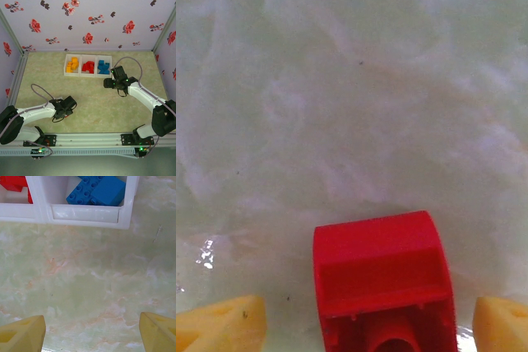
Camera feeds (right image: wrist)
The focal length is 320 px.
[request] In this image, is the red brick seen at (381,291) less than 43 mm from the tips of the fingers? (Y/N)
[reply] Y
